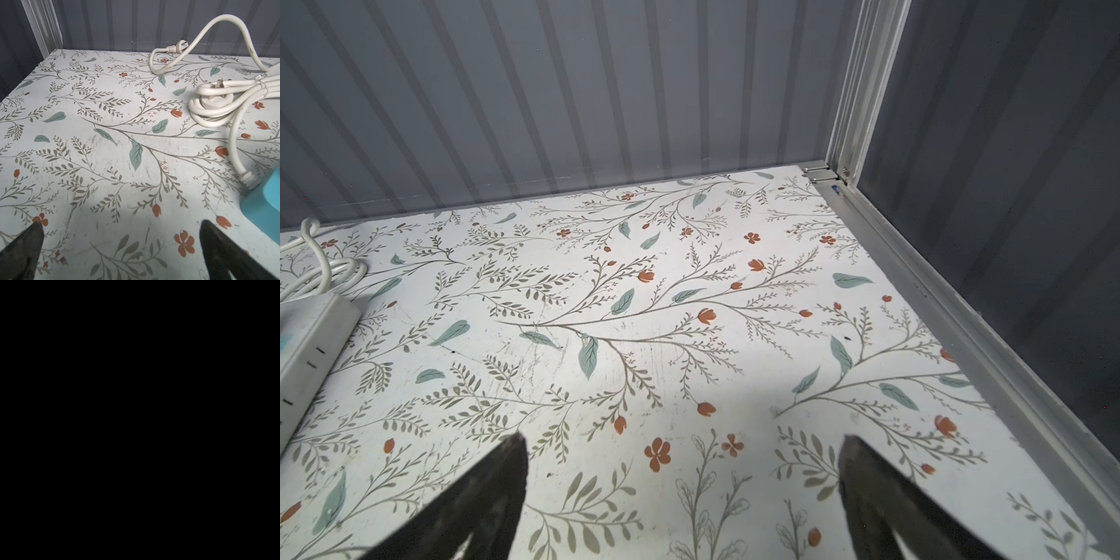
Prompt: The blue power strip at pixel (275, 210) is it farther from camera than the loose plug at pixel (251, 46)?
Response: no

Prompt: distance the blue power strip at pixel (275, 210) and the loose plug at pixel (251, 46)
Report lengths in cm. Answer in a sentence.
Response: It's about 22.6 cm.

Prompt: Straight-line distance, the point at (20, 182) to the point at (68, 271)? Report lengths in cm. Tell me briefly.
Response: 9.9 cm

